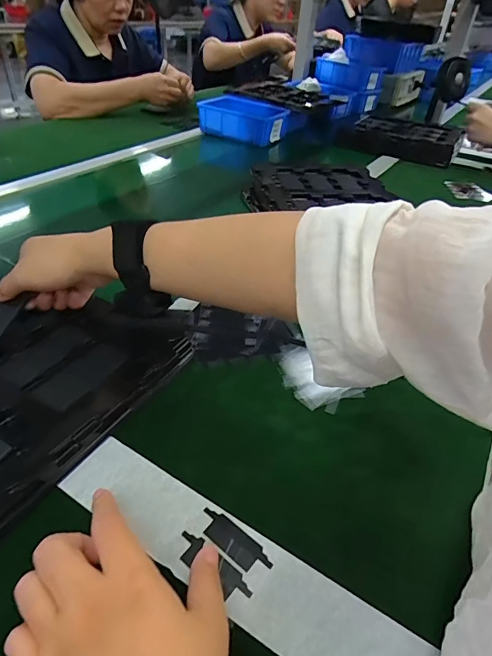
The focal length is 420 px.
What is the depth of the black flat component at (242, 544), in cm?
27.0
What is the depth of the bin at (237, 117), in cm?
102.8
